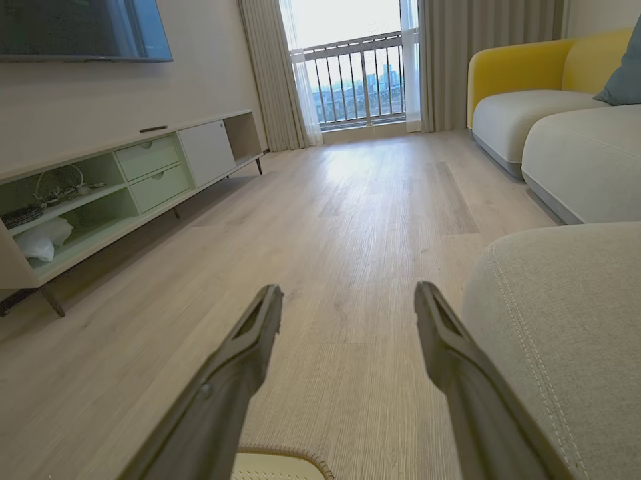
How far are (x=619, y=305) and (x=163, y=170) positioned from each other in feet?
5.87

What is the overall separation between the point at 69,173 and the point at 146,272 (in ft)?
1.72

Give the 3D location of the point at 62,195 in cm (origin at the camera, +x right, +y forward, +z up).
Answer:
(-101.5, 135.5, 17.8)

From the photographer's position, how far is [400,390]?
671mm

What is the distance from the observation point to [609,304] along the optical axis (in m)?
0.28

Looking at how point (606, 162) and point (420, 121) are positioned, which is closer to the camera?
point (606, 162)

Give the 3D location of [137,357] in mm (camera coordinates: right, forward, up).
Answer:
(-500, 940, -324)

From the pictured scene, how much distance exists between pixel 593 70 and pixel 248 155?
2.27 m

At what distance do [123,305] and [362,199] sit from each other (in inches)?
45.96

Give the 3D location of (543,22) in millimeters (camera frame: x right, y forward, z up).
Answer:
(1993, 2747, 1955)

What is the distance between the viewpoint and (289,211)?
1.82 metres

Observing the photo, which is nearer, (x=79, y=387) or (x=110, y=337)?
(x=79, y=387)

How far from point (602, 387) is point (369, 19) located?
3637 mm

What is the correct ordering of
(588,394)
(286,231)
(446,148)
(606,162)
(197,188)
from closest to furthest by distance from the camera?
(588,394) → (606,162) → (286,231) → (197,188) → (446,148)

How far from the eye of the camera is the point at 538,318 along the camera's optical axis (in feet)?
1.00

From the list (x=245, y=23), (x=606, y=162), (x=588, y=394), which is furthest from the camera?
(x=245, y=23)

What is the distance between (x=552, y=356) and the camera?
263mm

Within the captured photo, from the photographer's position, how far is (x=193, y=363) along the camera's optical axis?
0.88 metres

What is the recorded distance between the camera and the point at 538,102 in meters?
1.55

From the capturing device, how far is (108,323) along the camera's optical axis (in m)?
1.13

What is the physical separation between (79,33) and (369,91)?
2528 millimetres

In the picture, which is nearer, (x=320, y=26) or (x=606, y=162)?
(x=606, y=162)

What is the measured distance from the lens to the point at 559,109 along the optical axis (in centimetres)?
140.8
